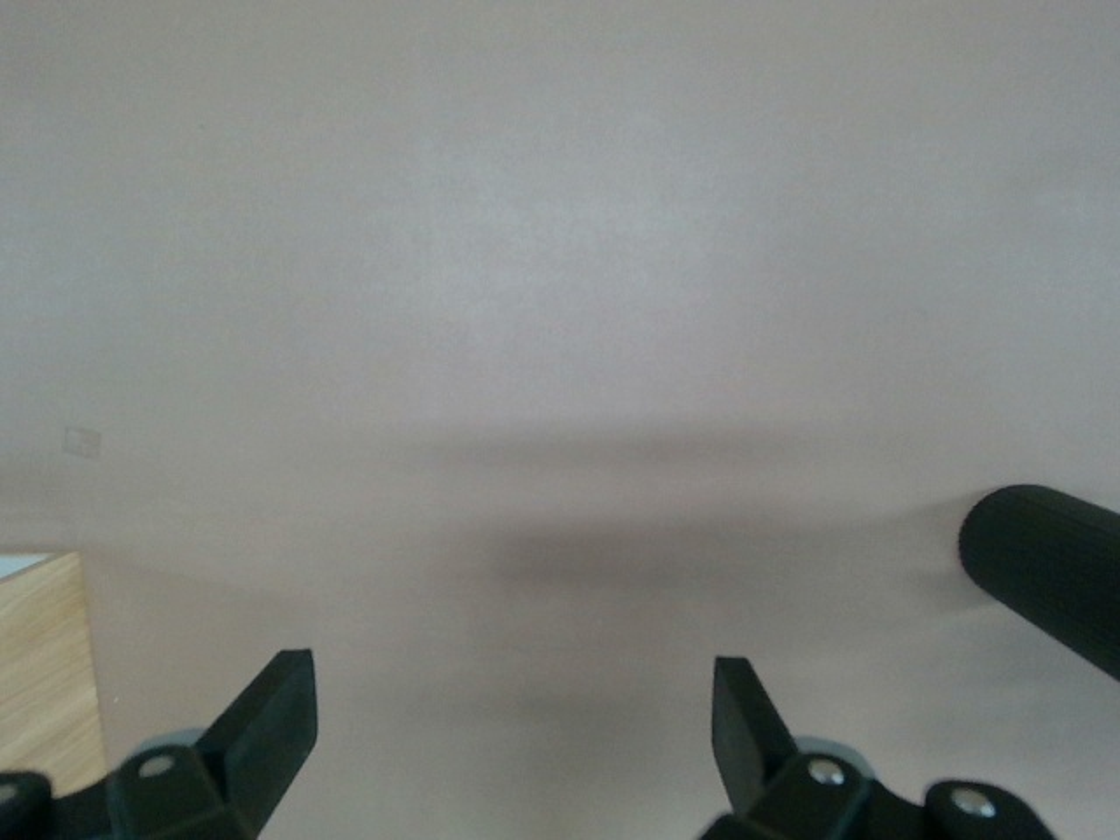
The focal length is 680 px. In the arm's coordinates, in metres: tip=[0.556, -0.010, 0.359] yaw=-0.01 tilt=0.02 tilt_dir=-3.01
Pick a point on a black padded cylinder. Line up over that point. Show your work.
Black padded cylinder: at (1050, 567)
Going straight down, the gripper lands at: (556, 444)
Error right in the image ≈ 0.318 m
Error up in the image ≈ -0.068 m
Image right, in the arm's axes = (cos(yaw), sin(yaw)) = (cos(-0.01), sin(-0.01)) = (1.000, -0.010)
Image up, in the arm's axes = (-sin(yaw), cos(yaw)) = (0.010, 1.000)
Move = error right · image right + error up · image up = 0.318 · (1.000, -0.010) + (-0.068) · (0.010, 1.000) = (0.317, -0.071) m
New position = tip + move = (0.556, -0.010) + (0.317, -0.071) = (0.873, -0.081) m
Length of the move = √(0.317² + (-0.071)²) = 0.325 m
Lined up to begin with (within 0.02 m)? 0.325 ≥ 0.02, so no
